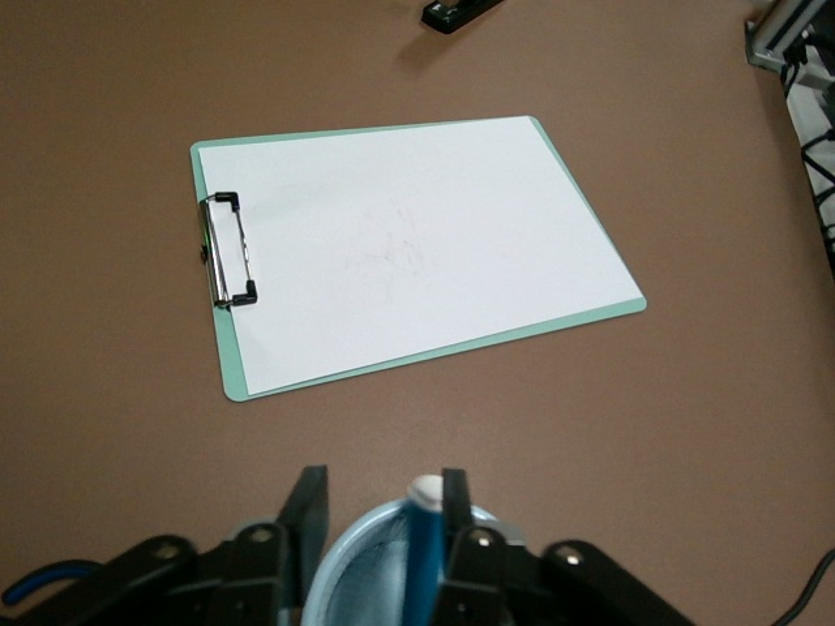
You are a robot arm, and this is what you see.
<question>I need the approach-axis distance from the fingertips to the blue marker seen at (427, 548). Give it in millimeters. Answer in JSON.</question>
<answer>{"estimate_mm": 11}</answer>
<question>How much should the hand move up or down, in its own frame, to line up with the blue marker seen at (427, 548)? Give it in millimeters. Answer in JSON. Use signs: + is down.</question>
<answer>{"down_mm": 24}</answer>
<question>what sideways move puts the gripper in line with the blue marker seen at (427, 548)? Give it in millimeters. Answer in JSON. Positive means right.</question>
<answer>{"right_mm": 13}</answer>
